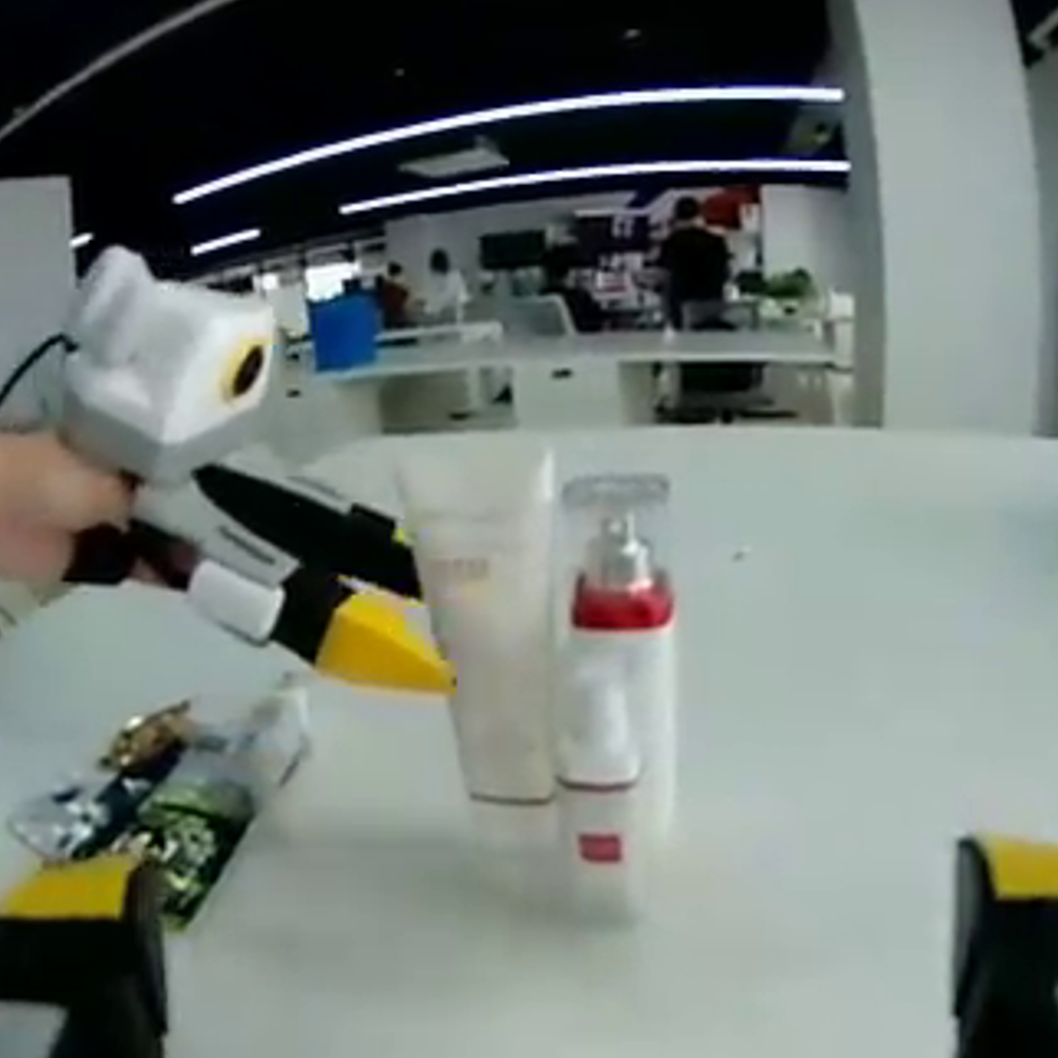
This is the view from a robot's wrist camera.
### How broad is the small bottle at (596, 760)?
2.8cm

